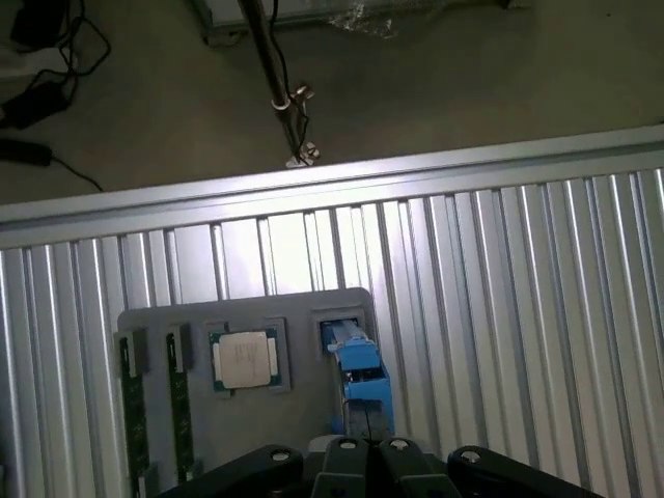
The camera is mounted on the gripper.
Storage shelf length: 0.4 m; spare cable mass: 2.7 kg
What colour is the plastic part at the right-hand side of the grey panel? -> The plastic part is blue.
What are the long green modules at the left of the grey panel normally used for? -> Temporary computer data storage
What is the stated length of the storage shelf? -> 0.4 m
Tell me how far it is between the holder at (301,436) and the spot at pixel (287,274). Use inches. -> Approx. 5.1 inches.
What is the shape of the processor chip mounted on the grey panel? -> Roughly square
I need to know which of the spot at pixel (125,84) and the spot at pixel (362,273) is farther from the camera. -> The spot at pixel (125,84).
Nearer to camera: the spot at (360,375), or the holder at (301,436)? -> The spot at (360,375).
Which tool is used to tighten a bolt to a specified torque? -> A torque wrench
